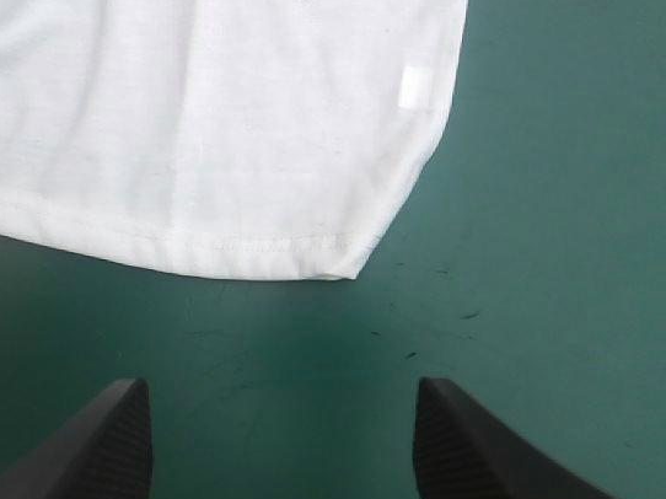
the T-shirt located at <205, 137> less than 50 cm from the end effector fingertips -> yep
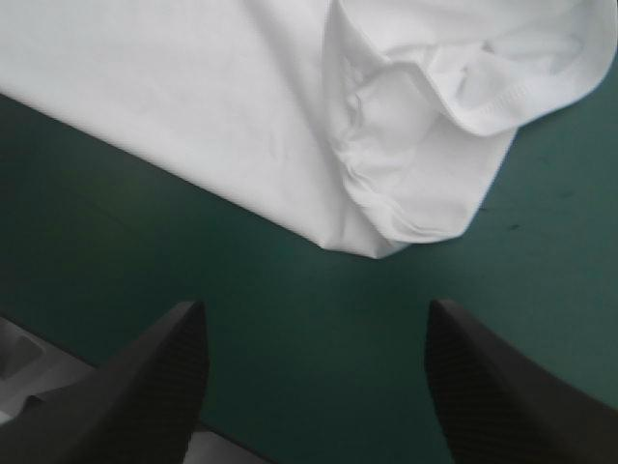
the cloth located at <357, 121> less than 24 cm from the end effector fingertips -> yep
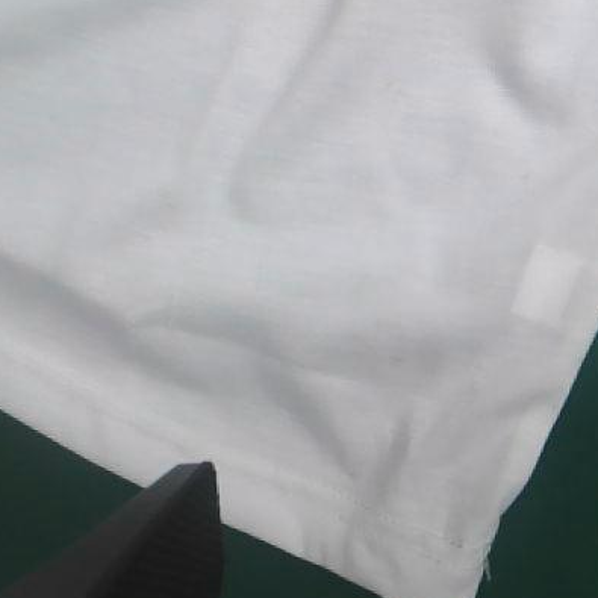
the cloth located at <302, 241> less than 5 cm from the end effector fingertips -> nope
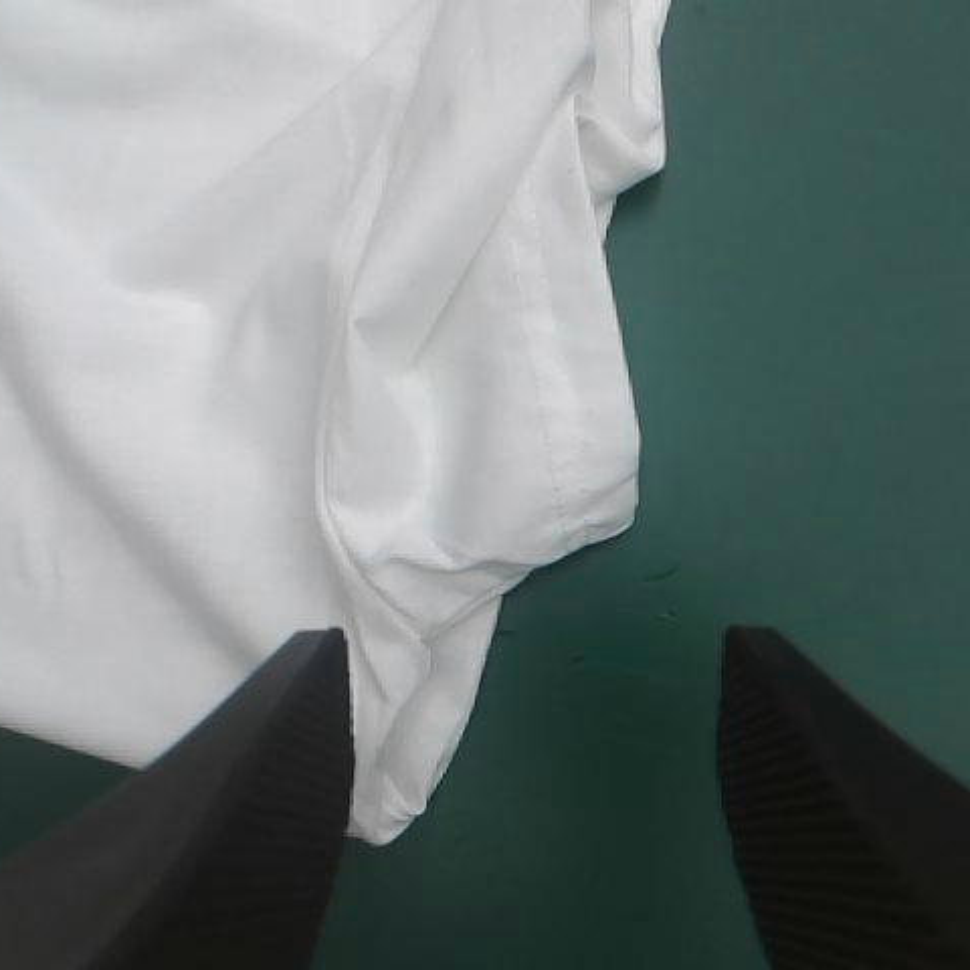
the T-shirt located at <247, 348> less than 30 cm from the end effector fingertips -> yep
